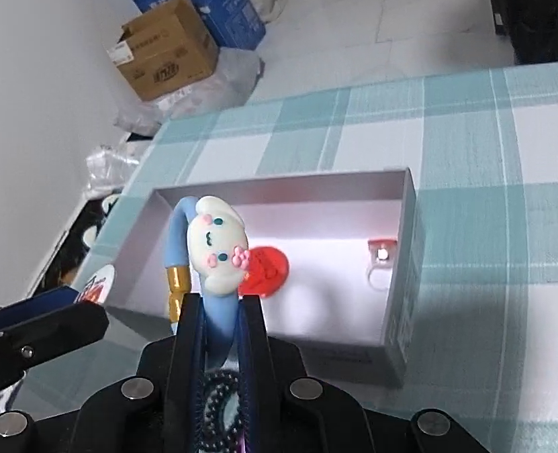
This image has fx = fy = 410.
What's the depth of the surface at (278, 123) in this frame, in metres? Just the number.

0.384

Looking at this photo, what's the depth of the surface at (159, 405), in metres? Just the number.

0.076

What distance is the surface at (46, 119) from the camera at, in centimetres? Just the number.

99.1

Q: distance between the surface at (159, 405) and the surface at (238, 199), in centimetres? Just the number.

20.3

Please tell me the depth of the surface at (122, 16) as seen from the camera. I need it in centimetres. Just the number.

118.9

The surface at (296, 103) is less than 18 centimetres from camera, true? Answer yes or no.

no

